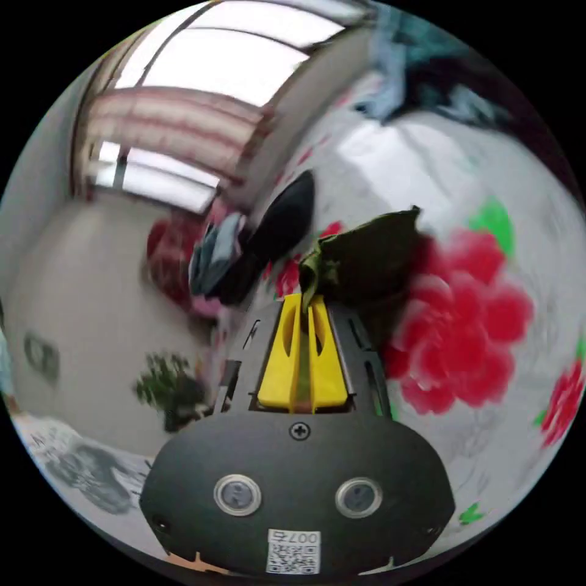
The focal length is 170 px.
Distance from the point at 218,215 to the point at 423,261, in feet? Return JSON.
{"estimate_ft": 7}

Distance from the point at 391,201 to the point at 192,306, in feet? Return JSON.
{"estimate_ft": 5}

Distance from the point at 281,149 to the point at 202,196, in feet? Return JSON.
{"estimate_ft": 4}

